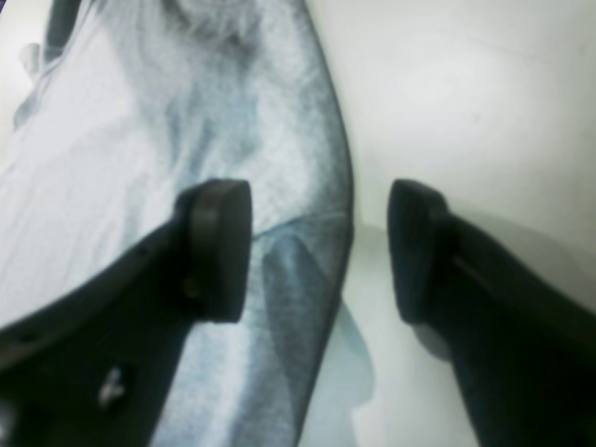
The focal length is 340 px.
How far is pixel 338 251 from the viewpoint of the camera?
130 millimetres

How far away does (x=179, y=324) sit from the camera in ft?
0.28

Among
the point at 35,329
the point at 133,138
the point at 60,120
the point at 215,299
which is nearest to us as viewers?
the point at 35,329

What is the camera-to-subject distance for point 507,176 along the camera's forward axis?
3.81 inches

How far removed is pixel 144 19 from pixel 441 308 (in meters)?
0.30

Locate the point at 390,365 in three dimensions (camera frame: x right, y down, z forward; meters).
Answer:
(0.031, 0.047, 0.110)

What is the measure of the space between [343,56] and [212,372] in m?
0.15

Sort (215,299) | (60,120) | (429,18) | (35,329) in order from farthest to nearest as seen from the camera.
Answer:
1. (60,120)
2. (429,18)
3. (215,299)
4. (35,329)

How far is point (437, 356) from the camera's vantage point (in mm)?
102

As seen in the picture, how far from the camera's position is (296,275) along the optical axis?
0.14 metres

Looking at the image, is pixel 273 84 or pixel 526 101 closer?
pixel 526 101

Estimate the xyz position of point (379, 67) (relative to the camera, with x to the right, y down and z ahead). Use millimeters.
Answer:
(32, -61, 132)

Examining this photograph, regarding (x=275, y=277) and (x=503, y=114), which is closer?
(x=503, y=114)

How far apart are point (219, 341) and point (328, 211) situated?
3.06 inches

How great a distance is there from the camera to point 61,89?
1.194 feet

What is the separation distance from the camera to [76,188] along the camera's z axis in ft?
0.95

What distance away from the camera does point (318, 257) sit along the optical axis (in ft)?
0.44

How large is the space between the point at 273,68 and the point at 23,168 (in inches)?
14.71

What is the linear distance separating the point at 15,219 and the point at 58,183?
10.9cm

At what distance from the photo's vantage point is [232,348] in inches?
5.85

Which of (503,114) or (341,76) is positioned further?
(341,76)

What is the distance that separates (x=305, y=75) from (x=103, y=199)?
170mm

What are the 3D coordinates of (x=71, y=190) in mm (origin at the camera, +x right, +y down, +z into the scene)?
(-190, -27, 297)
